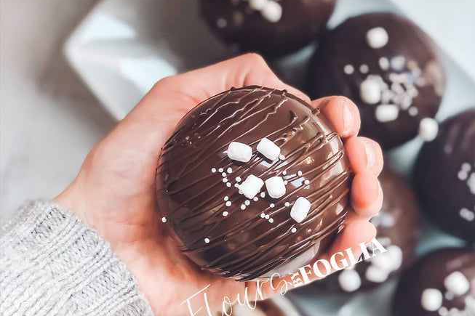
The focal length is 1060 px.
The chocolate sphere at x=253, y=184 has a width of 6.5 centimetres.
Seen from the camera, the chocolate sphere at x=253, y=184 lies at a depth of 35.0 centimetres.
